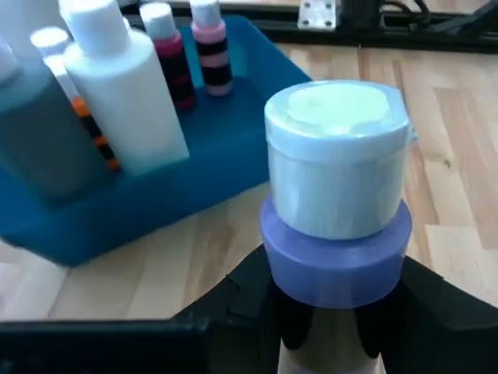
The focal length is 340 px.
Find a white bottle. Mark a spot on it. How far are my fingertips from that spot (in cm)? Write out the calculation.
Where the fingertips would meet: at (324, 250), depth ≈ 11.0 cm
White bottle: at (113, 64), depth ≈ 18.0 cm
Ahead = object depth − fingertip depth = 18.0 − 11.0 = 7.0 cm
Right of the fingertips ≈ -10.7 cm
Down from the fingertips ≈ -8.7 cm
Straight-line distance = √(ahead² + right² + down²) = √(7.0² + (-10.7)² + (-8.7)²) = 15.5 cm
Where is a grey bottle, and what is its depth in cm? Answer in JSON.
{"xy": [15, 113], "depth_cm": 16.3}
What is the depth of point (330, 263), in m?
0.062
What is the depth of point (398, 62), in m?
0.432
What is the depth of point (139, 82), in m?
0.191
